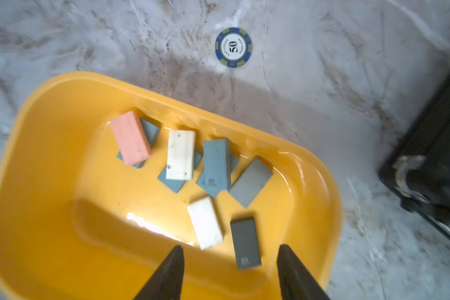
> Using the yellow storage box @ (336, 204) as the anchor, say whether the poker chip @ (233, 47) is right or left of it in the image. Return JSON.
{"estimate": "left"}
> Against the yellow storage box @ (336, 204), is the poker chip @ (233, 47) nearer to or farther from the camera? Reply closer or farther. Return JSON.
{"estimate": "farther"}
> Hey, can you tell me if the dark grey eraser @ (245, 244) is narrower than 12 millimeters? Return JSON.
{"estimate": false}
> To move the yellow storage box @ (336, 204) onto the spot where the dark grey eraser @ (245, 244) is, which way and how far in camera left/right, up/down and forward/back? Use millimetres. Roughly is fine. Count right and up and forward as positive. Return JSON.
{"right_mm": -60, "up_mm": -51, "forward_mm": 54}
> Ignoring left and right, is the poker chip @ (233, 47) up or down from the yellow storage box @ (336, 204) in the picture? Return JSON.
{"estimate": "up"}
